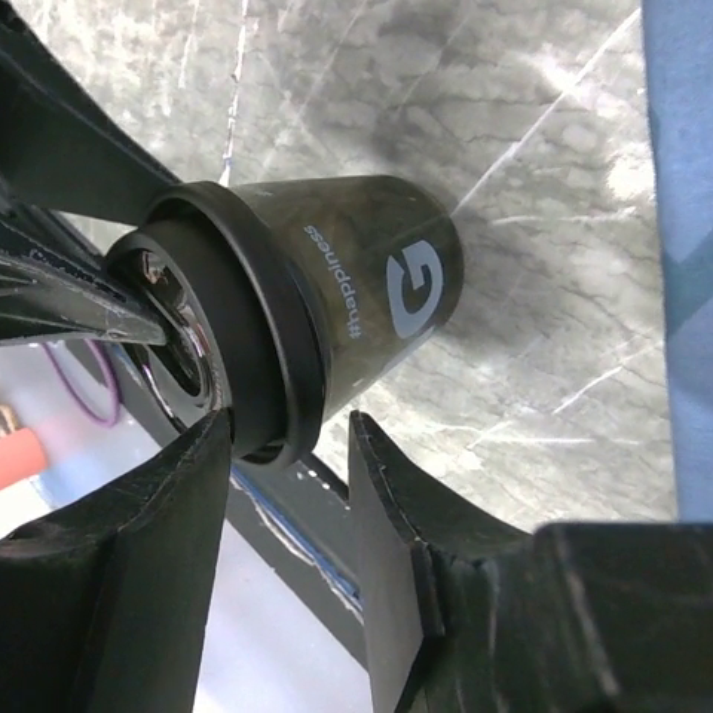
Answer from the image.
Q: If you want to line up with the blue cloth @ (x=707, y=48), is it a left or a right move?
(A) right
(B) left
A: A
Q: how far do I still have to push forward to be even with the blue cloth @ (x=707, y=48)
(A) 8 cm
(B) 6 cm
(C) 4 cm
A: B
